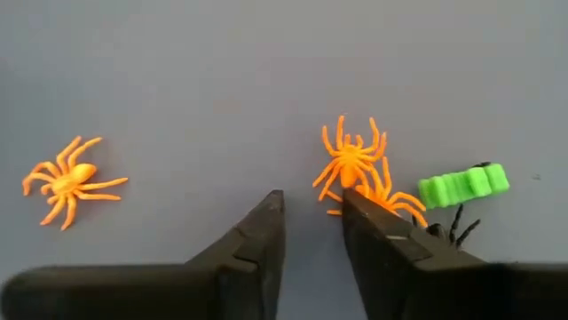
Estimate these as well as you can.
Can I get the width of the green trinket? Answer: About 0.4 inches.
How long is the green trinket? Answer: About 1.2 inches.
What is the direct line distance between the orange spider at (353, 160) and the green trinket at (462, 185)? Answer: About 1.5 inches.
